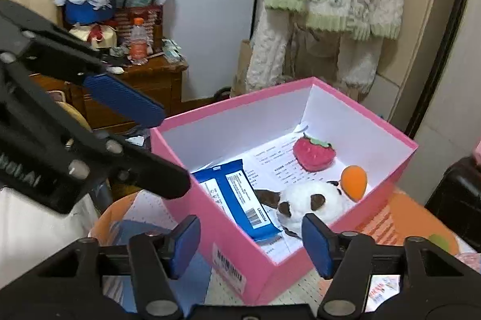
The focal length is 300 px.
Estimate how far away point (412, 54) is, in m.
1.03
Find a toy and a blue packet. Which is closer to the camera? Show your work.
Toy: at (314, 153), depth ≈ 43.9 cm
Blue packet: at (226, 183), depth ≈ 37.6 cm
Depths: 37.6 < 43.9
Closer to the camera: blue packet
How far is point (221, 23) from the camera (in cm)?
141.2
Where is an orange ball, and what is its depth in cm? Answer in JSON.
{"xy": [354, 177], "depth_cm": 41.3}
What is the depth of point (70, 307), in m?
0.05
